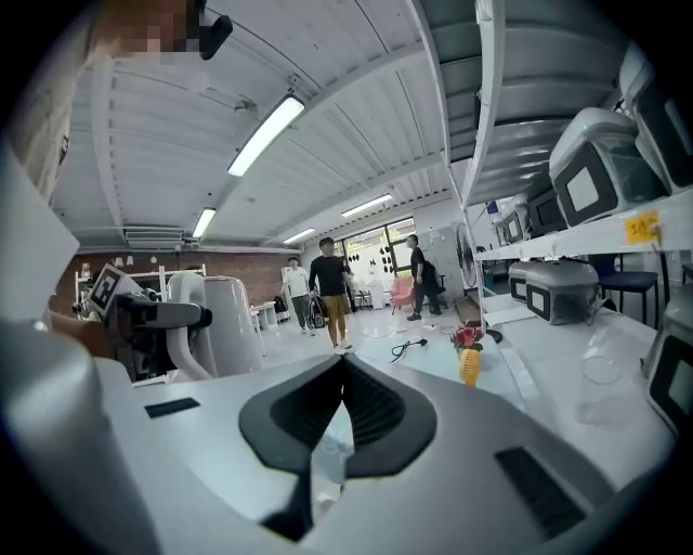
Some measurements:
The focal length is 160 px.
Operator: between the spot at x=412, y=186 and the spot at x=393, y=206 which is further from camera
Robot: the spot at x=393, y=206
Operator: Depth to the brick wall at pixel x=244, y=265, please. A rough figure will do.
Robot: approx. 4.5 meters
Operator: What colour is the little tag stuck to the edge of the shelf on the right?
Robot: Yellow-orange
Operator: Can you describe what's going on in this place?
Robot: This is a fisheye view of a bright, white workshop-like room with a ribbed ceiling and long strip lights. A few people are standing or walking in the middle of the room, and shelves on the right hold grey and black devices. A grey gripper with black jaws fills the foreground.
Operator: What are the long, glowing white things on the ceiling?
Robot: Strip lights
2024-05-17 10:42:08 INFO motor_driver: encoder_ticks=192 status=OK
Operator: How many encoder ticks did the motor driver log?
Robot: 192 ticks
